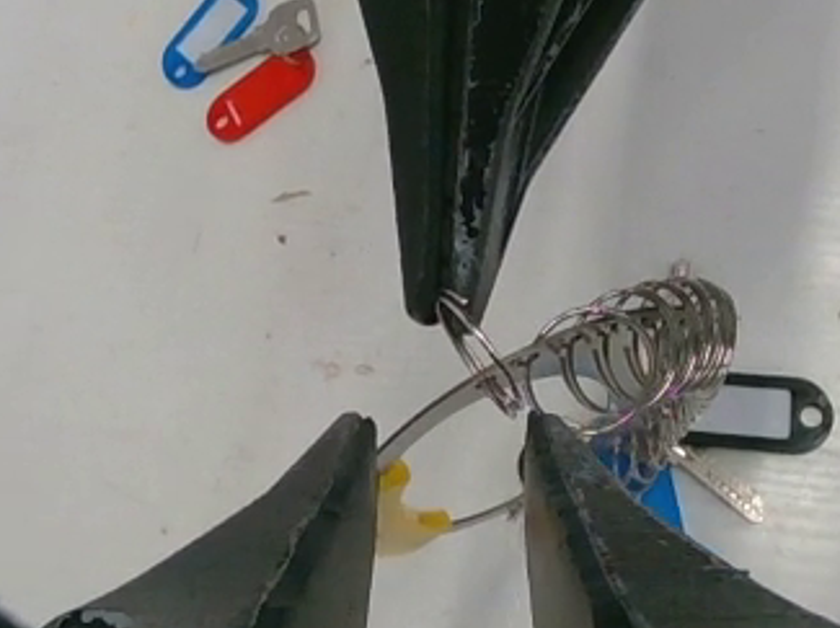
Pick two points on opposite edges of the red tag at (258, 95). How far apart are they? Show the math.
Physical size ≈ 4.8 cm
Edge pixels: (211, 131), (310, 57)
Size in pixels = √((310 − 211)² + (131 − 57)²) = 124 px
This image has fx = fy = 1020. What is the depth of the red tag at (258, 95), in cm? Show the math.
Depth = focal length × physical size ÷ size in pixels = 1020 × 4.8 ÷ 124 = 39.5 cm
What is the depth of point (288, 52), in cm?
38.3
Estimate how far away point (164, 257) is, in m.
0.383
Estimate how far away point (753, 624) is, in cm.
7.5
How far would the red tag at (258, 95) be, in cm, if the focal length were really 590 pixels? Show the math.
Depth = focal length × physical size ÷ size in pixels = 590 × 4.8 ÷ 124 = 22.8 cm
